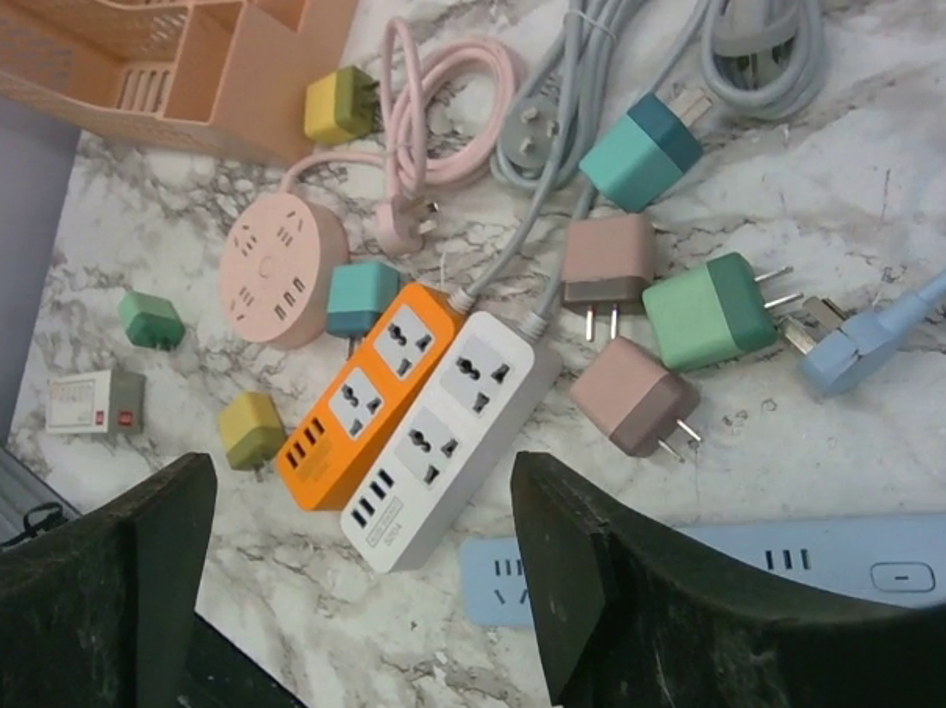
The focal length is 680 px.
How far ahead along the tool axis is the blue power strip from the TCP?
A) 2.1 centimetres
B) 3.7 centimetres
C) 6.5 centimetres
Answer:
A) 2.1 centimetres
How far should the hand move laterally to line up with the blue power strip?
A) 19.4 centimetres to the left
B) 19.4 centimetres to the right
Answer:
B) 19.4 centimetres to the right
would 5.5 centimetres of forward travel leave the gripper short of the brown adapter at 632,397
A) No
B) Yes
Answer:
B) Yes
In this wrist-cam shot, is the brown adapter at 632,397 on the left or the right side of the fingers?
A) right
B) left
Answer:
A) right
